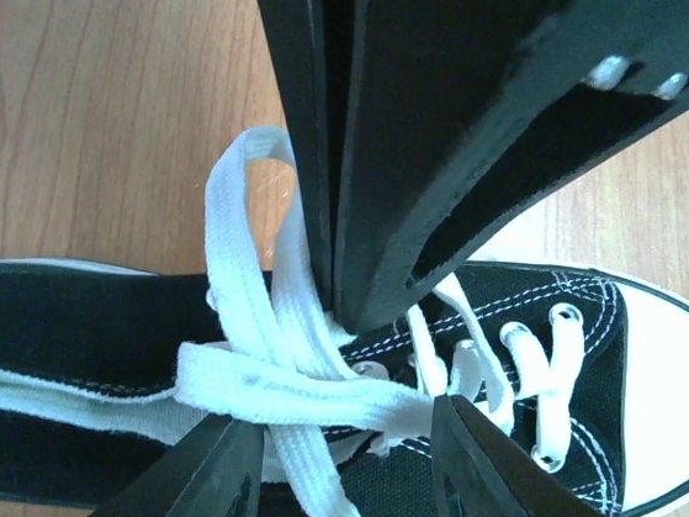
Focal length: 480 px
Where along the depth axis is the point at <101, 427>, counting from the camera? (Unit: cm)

Roughly 12.0 cm.

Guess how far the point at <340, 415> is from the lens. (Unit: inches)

Roughly 3.4 in.

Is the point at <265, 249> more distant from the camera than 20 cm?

No.

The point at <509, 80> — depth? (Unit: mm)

Roughly 36 mm.

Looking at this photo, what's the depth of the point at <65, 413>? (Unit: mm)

Roughly 121 mm.

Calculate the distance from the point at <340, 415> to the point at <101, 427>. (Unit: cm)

Roughly 7.0 cm.

